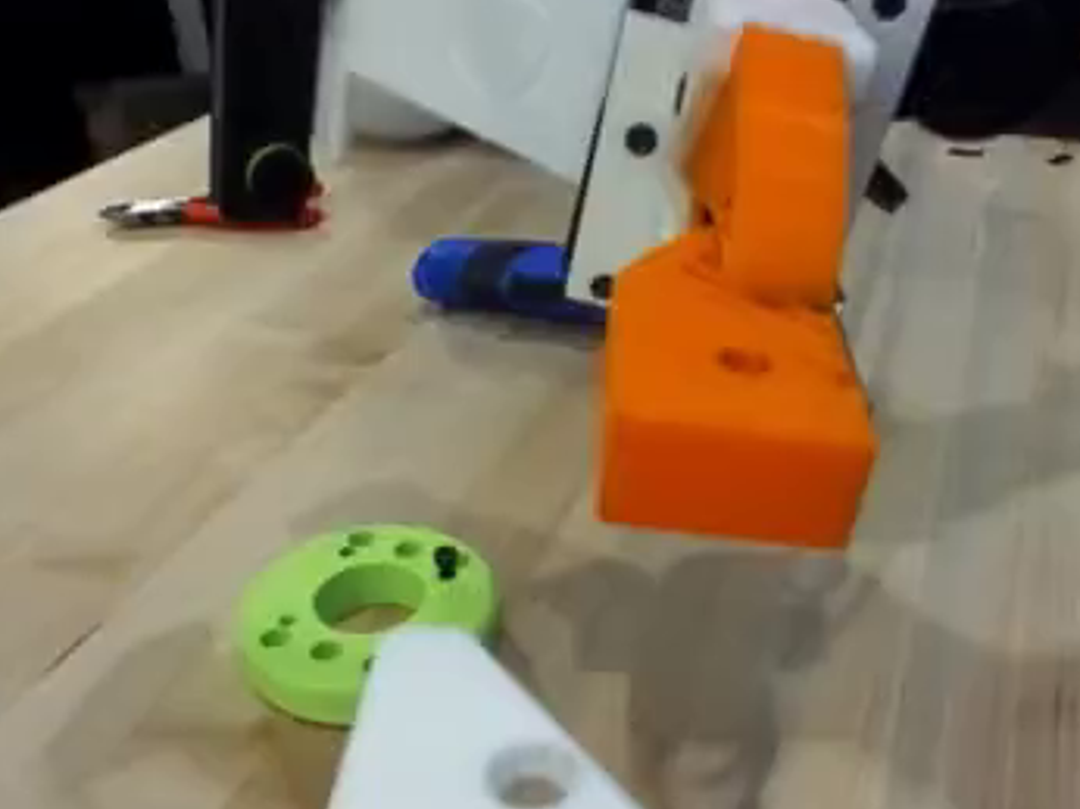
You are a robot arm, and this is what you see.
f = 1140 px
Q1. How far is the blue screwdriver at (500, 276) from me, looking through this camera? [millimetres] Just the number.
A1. 599

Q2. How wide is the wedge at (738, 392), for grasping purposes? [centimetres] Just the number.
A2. 3.7

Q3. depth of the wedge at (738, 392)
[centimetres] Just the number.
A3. 16.1

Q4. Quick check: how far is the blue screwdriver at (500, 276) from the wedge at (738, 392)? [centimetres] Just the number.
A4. 46.0

